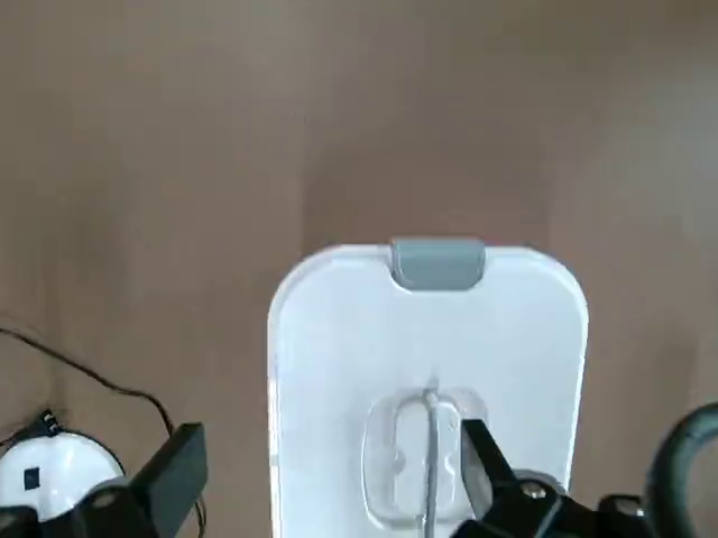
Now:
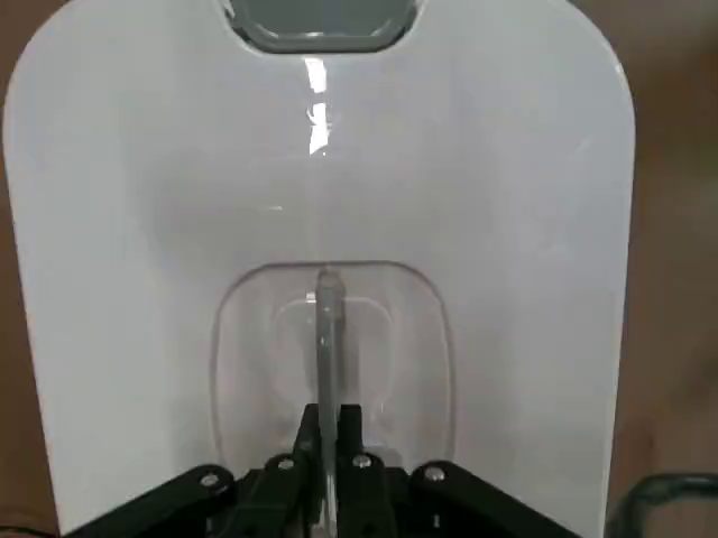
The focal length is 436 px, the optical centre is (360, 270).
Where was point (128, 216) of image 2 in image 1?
out of view
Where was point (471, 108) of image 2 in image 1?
out of view
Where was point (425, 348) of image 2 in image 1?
out of view
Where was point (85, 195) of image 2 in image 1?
out of view
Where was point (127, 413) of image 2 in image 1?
out of view
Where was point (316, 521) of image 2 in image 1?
on the gripper
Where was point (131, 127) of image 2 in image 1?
out of view
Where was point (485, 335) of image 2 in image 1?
out of view
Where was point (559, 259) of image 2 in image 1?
out of view
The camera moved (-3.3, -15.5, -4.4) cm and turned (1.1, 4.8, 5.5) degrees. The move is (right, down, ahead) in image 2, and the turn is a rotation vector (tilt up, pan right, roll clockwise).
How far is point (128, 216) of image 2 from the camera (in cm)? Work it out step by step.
Match in image 1: out of view, so can't triangulate
Depth ≈ 15.6 cm
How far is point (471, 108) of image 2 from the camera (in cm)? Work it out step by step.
Match in image 1: out of view, so can't triangulate
Depth ≈ 15.1 cm
